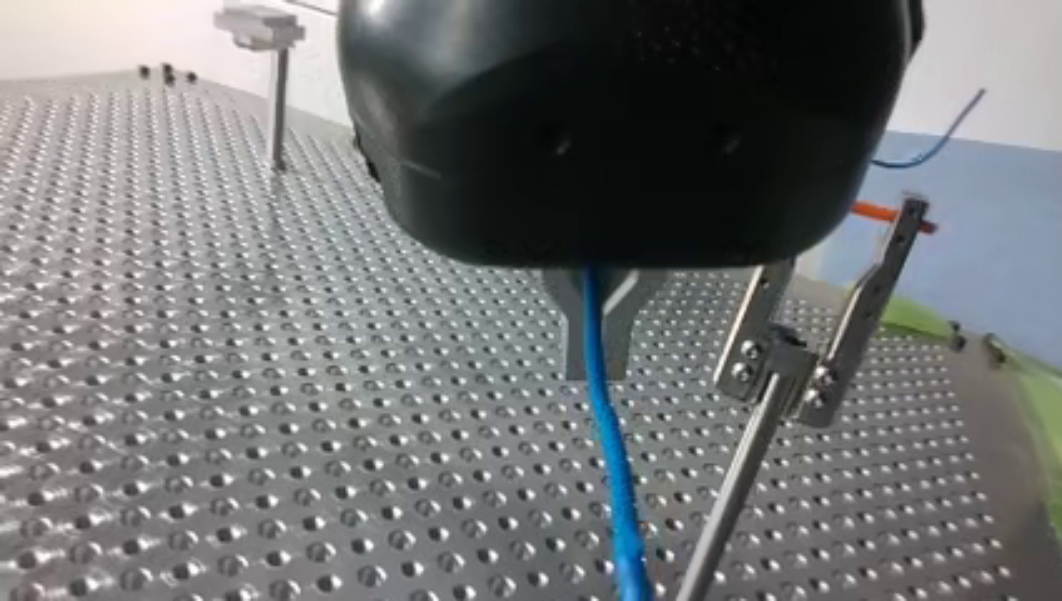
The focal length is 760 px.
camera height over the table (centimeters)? 20.2 centimetres
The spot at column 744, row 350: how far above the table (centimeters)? 11.9 centimetres
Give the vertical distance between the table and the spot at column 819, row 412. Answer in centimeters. 10.9 centimetres
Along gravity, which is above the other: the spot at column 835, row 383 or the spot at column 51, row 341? The spot at column 835, row 383
